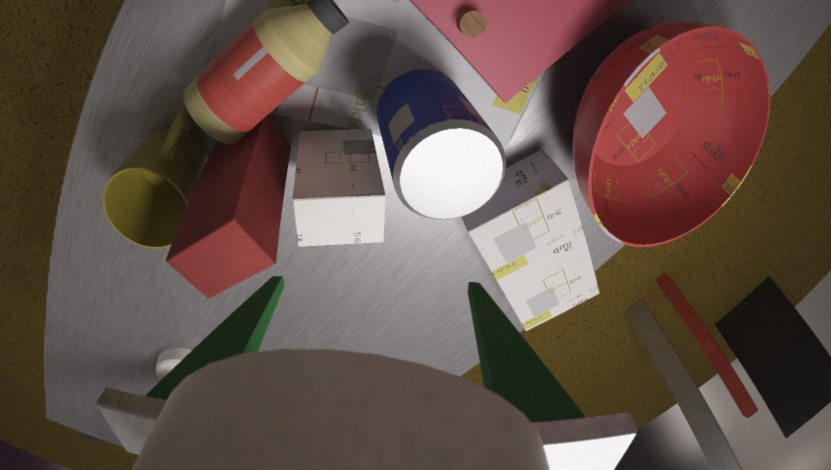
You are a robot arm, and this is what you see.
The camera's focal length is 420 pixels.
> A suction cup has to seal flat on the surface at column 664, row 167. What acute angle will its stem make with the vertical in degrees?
49°
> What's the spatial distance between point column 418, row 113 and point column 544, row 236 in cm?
19.5cm
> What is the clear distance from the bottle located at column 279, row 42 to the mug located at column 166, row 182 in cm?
0.9cm
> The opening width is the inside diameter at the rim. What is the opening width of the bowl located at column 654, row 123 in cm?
21.7cm
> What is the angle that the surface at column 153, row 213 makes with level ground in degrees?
86°
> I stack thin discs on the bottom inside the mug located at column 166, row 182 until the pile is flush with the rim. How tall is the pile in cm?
7.1cm
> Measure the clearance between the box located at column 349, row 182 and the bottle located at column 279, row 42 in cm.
3.7cm
